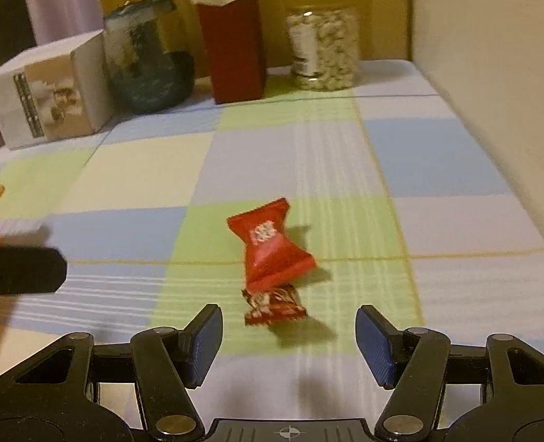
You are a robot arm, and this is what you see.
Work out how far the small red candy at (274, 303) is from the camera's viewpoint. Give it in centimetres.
21.2 centimetres

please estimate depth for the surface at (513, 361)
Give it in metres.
0.074 metres

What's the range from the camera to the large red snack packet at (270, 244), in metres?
0.254 metres

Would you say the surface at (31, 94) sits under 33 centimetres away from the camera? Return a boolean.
false

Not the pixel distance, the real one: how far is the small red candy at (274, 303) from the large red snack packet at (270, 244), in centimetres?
5.2 centimetres

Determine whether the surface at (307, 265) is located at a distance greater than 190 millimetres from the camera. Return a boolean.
true

